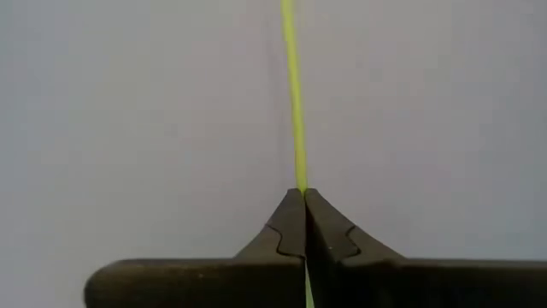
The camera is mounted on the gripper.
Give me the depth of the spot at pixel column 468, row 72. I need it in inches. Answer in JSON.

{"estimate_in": 6.1}

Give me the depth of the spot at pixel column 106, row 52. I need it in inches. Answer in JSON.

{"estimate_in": 6.3}

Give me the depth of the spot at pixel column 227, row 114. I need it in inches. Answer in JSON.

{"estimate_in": 6.0}

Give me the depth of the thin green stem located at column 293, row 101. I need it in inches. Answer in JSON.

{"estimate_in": 5.9}

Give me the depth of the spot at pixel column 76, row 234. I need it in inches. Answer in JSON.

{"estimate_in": 5.5}

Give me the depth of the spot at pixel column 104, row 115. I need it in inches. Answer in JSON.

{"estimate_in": 6.0}

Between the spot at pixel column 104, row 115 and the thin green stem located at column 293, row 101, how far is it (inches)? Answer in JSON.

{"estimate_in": 4.1}

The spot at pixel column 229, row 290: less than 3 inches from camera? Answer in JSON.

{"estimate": true}

